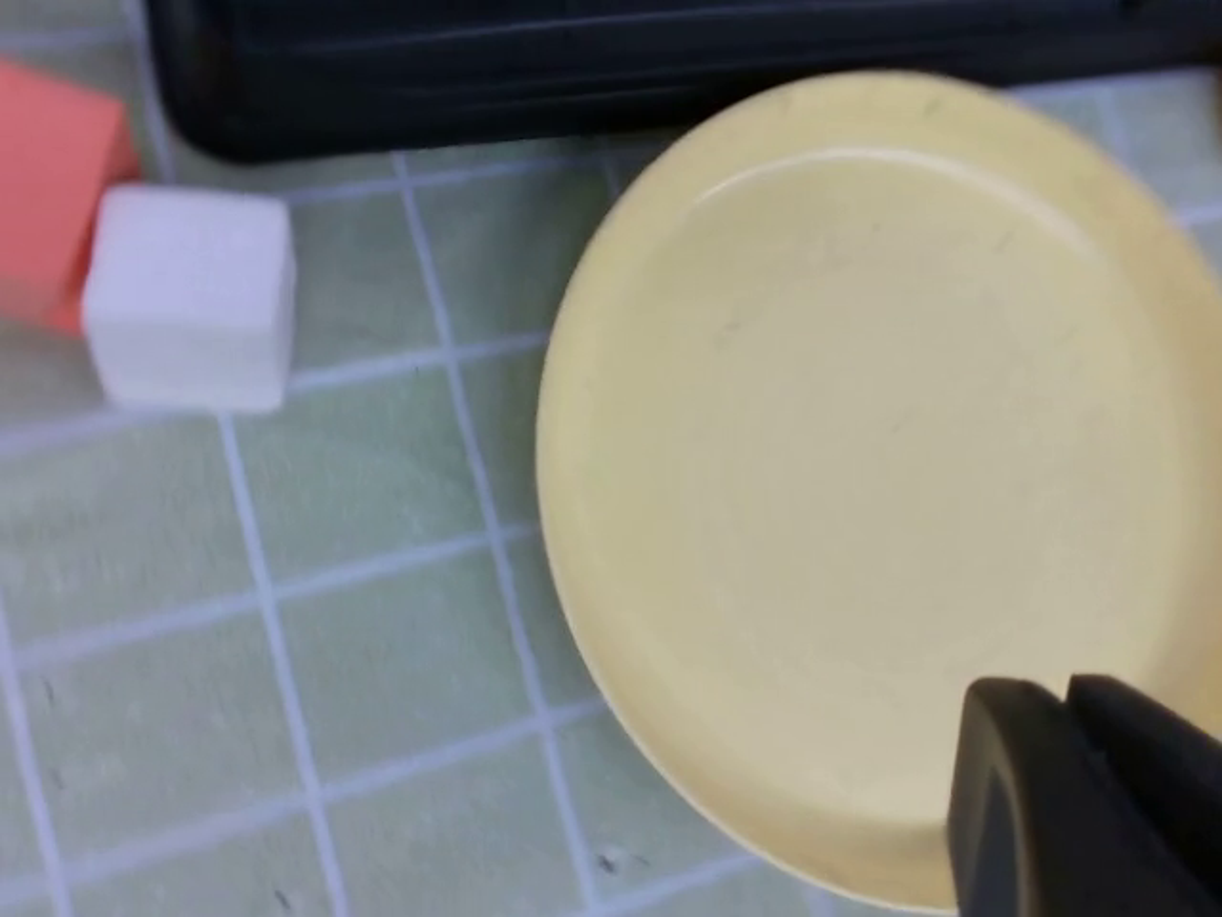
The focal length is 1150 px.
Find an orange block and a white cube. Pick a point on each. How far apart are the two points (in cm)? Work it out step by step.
Orange block: pixel (48, 193), depth ≈ 20.0 cm
White cube: pixel (193, 297), depth ≈ 20.4 cm
Gap in the image plane ≈ 2.9 cm
Depth gap = 20.4 - 20.0 = 0.4 cm
Distance = √(gap in the image plane² + depth gap²) = √(2.9² + 0.4²) = 2.9 cm
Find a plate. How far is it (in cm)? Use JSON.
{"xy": [860, 440], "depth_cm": 27.1}
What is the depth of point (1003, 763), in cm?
9.5
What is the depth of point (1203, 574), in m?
0.288
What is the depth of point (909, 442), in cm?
27.4
